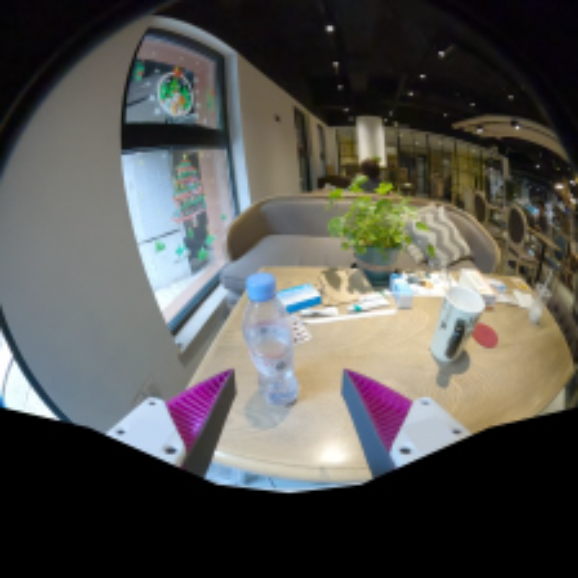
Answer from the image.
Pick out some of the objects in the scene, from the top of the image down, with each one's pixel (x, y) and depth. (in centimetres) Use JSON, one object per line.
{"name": "potted green plant", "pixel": [375, 228], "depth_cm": 54.0}
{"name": "gray sofa", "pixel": [277, 230], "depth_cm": 168.0}
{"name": "gray zigzag pillow", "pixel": [452, 249], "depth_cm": 115.2}
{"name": "blue and white box", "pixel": [401, 290], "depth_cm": 52.2}
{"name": "blue and white box", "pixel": [295, 298], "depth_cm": 55.9}
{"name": "white patterned mug", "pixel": [463, 308], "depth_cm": 34.3}
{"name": "clear plastic water bottle", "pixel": [267, 323], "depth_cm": 24.8}
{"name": "pill blister pack", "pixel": [300, 331], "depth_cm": 48.7}

